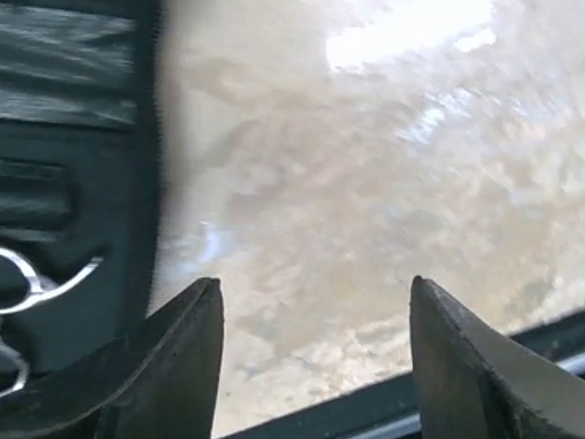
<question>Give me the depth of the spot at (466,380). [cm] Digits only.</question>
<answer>9.3</answer>
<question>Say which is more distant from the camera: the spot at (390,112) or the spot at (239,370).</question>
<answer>spot at (239,370)</answer>
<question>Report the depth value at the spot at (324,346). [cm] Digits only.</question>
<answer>23.0</answer>
